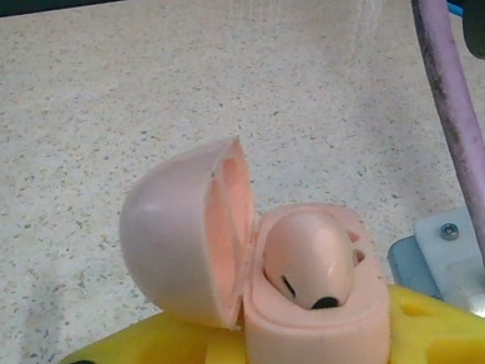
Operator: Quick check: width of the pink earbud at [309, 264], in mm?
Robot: roughly 13 millimeters
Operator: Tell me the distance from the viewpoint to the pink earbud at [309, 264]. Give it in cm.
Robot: 6.2 centimeters, roughly.
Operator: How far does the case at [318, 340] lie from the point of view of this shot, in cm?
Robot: Roughly 5.7 centimeters.
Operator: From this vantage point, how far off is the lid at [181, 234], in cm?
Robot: Somewhere near 5.8 centimeters.
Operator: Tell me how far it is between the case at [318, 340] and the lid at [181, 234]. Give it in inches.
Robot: 0.8 inches
